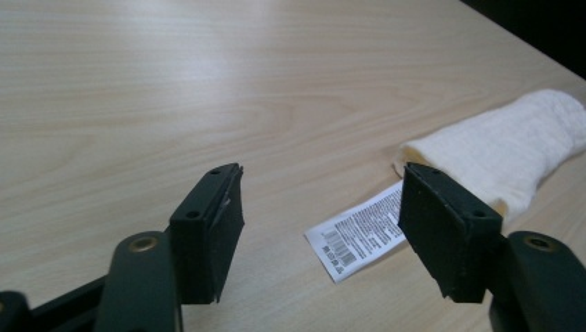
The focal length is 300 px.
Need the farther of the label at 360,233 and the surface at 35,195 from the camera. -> label at 360,233
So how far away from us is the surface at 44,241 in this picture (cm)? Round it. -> 12
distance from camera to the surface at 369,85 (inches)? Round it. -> 11
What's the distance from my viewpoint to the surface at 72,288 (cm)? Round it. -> 11
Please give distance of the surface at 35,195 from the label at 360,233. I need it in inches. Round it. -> 6
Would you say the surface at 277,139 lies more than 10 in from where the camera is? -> no
